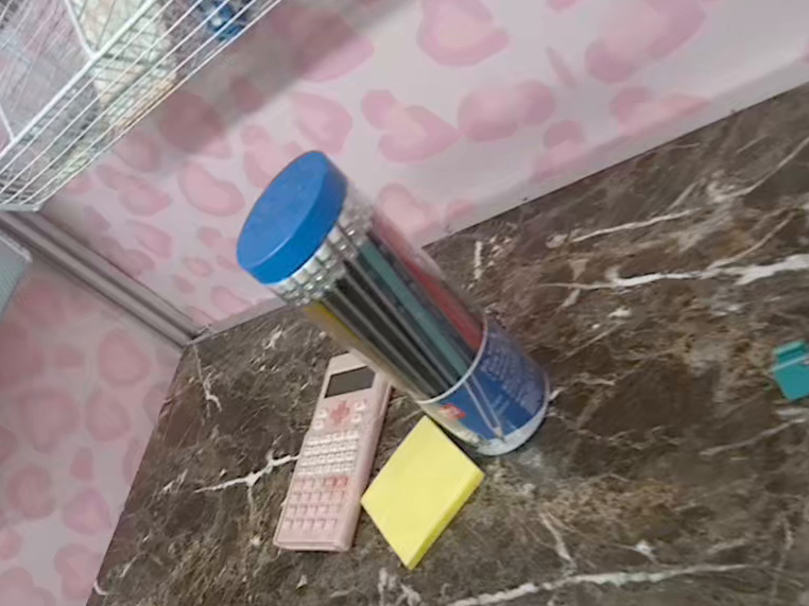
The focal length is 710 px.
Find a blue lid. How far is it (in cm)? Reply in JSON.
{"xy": [298, 206], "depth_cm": 34.7}
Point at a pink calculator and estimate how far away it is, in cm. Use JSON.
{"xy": [333, 463], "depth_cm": 55.4}
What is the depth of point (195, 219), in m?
0.773
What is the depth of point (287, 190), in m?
0.364
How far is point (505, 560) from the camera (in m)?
0.417
